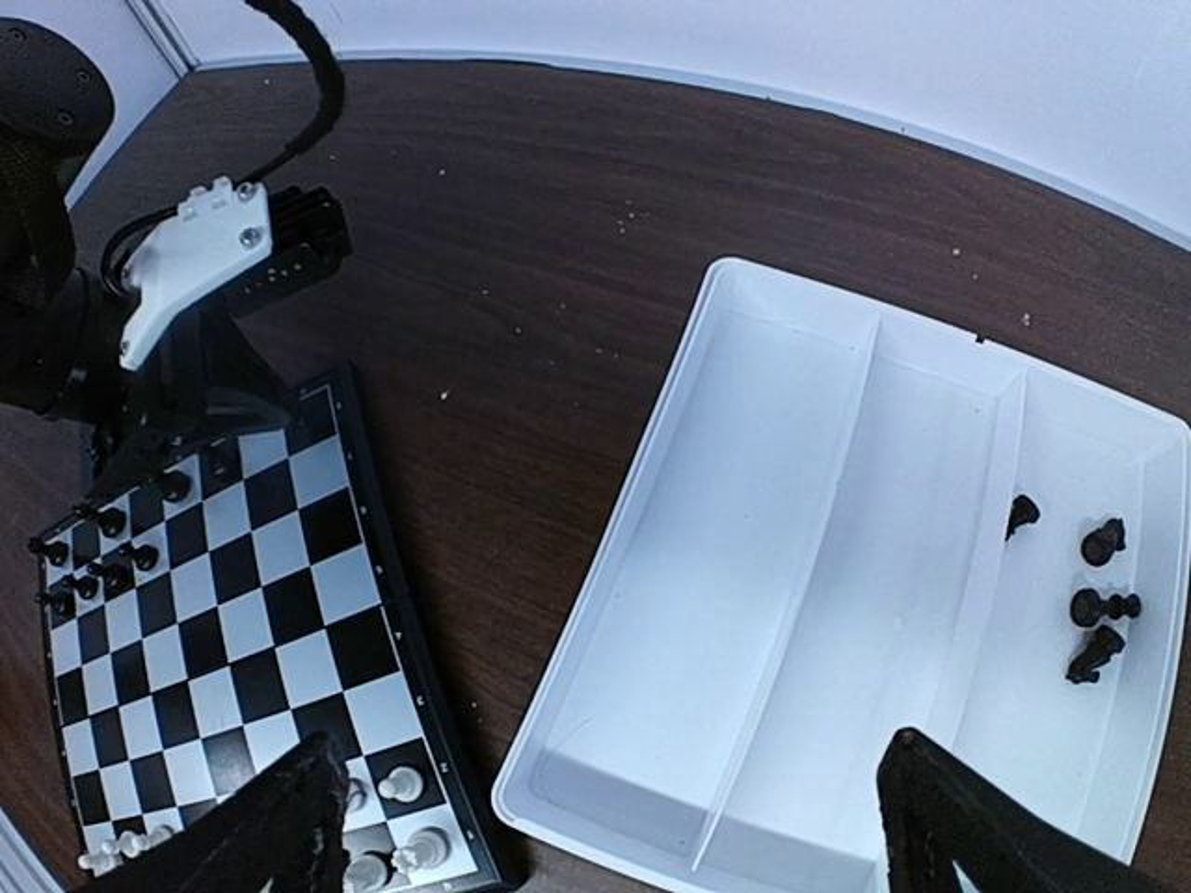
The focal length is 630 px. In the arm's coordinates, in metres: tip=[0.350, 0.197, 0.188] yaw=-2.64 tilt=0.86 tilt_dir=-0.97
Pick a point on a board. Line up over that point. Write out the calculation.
Board: pixel (270, 631)
Going straight down, the gripper lands at: (663, 739)
Error right in the image: about -0.189 m
Error up in the image: about 0.043 m
Image right, in the arm's axes = (cos(yaw), sin(yaw)) = (cos(-2.64), sin(-2.64)) = (-0.877, -0.481)
Image up, in the arm's axes = (-sin(yaw), cos(yaw)) = (0.481, -0.877)
Move = error right * image right + error up * image up = -0.189 * (-0.877, -0.481) + 0.043 * (0.481, -0.877) = (0.186, 0.053) m
Goal = tip + move = (0.350, 0.197) + (0.186, 0.053) = (0.536, 0.250) m
Distance to move = sqrt(0.186^2 + 0.053^2) = 0.193 m
Lined up already (within 0.02 m)? 0.193 >= 0.02, so no
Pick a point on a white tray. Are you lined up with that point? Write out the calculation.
White tray: pixel (808, 586)
Going straight down, the gripper lands at: (663, 739)
Error right in the image: about 0.068 m
Error up in the image: about 0.063 m
Image right, in the arm's axes = (cos(yaw), sin(yaw)) = (cos(-2.64), sin(-2.64)) = (-0.877, -0.481)
Image up, in the arm's axes = (-sin(yaw), cos(yaw)) = (0.481, -0.877)
Move = error right * image right + error up * image up = 0.068 * (-0.877, -0.481) + 0.063 * (0.481, -0.877) = (-0.029, -0.088) m
Goal = tip + move = (0.350, 0.197) + (-0.029, -0.088) = (0.321, 0.109) m
Distance to move = sqrt((-0.029)^2 + (-0.088)^2) = 0.093 m
Lined up (within 0.02 m)? 0.093 >= 0.02, so no
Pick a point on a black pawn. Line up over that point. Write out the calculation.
Black pawn: pixel (1102, 544)
Going straight down, the gripper lands at: (663, 739)
Error right in the image: about 0.221 m
Error up in the image: about 0.062 m
Image right, in the arm's axes = (cos(yaw), sin(yaw)) = (cos(-2.64), sin(-2.64)) = (-0.877, -0.481)
Image up, in the arm's axes = (-sin(yaw), cos(yaw)) = (0.481, -0.877)
Move = error right * image right + error up * image up = 0.221 * (-0.877, -0.481) + 0.062 * (0.481, -0.877) = (-0.164, -0.161) m
Goal = tip + move = (0.350, 0.197) + (-0.164, -0.161) = (0.186, 0.036) m
Distance to move = sqrt((-0.164)^2 + (-0.161)^2) = 0.230 m
Lined up already (within 0.02 m)? 0.230 >= 0.02, so no
